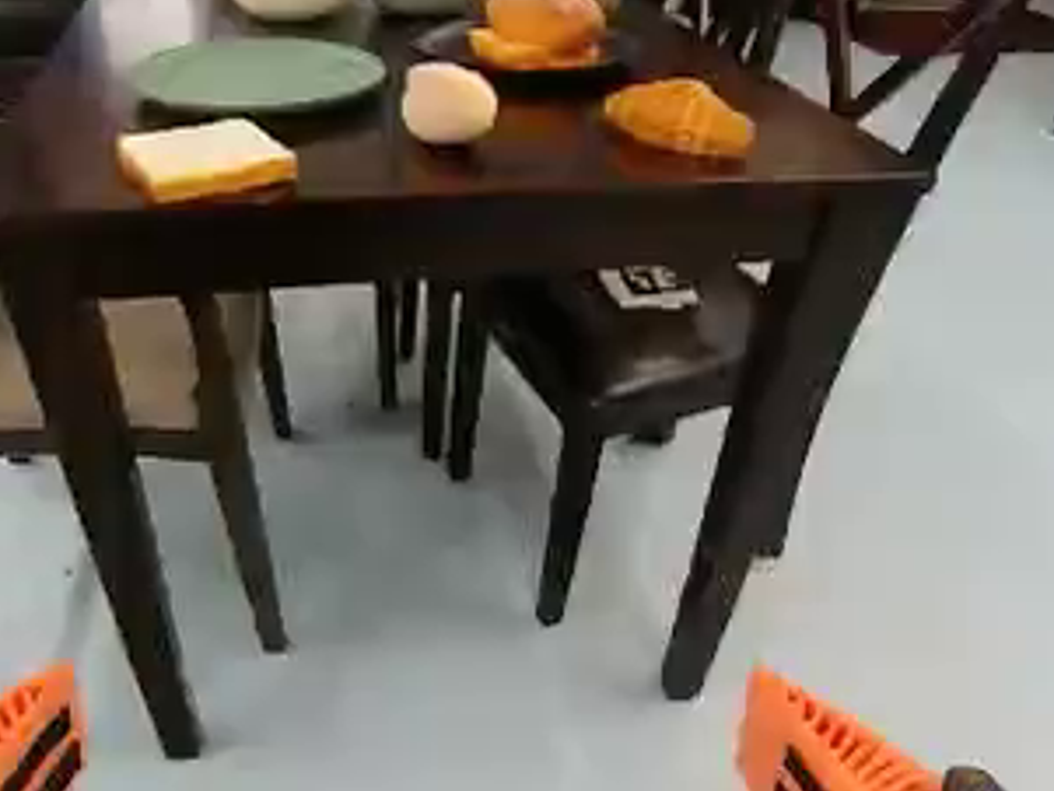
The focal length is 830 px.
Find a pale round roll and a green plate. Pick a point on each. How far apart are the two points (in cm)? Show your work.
Pale round roll: at (548, 15), depth ≈ 85.4 cm
Green plate: at (215, 78), depth ≈ 81.8 cm
Gap in the image plane ≈ 34.4 cm
Depth gap = 85.4 − 81.8 = 3.6 cm
Total distance = √(gap in the image plane² + depth gap²) = √(34.4² + 3.6²) = 34.6 cm
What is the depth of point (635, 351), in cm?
103.6
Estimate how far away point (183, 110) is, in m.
0.768
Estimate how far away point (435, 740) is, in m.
1.096
